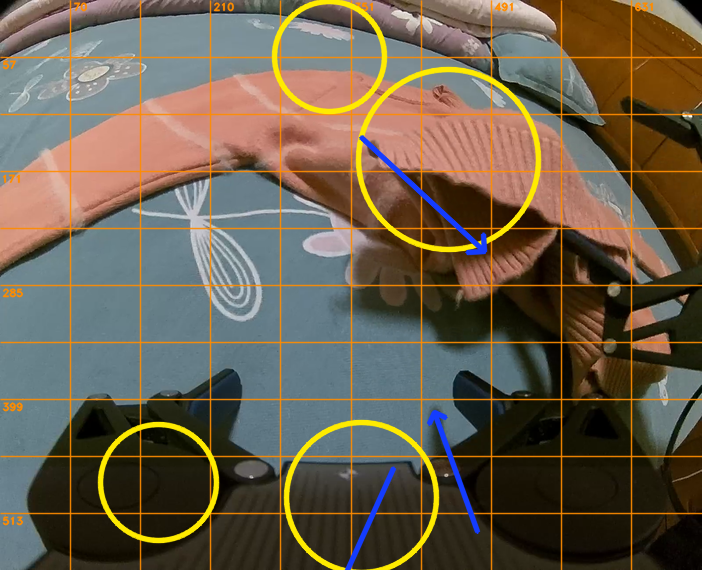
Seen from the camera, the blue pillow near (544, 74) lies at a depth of 62 cm.
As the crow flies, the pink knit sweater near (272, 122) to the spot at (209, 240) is 14 cm.
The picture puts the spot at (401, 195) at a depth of 21 cm.
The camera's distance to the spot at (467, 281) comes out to 17 cm.
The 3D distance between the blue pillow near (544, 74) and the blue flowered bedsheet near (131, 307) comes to 102 cm.
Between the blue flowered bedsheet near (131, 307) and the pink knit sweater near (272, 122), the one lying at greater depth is the pink knit sweater.
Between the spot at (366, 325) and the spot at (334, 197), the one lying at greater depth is the spot at (334, 197).
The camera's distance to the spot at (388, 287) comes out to 21 cm.
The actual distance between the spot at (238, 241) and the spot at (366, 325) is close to 9 cm.
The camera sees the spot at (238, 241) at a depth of 20 cm.
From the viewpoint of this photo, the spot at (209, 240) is 19 cm away.
